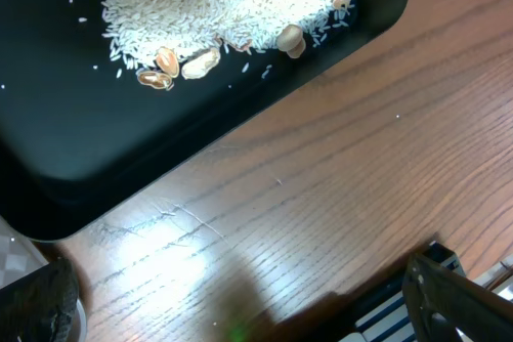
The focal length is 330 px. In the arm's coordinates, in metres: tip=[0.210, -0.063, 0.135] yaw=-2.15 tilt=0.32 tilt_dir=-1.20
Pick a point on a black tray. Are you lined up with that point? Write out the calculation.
Black tray: pixel (59, 141)
Going straight down, the gripper lands at: (195, 179)
Error right in the image ~ -0.087 m
Error up in the image ~ 0.029 m
Image right, in the arm's axes = (cos(yaw), sin(yaw)) = (cos(-2.15), sin(-2.15)) = (-0.547, -0.837)
Image up, in the arm's axes = (-sin(yaw), cos(yaw)) = (0.837, -0.547)
Move = error right * image right + error up * image up = -0.087 * (-0.547, -0.837) + 0.029 * (0.837, -0.547) = (0.072, 0.057) m
Target = tip + move = (0.210, -0.063) + (0.072, 0.057) = (0.282, -0.006) m
Distance to move = sqrt(0.072**2 + 0.057**2) = 0.092 m
Lined up (within 0.02 m)? 0.092 >= 0.02, so no
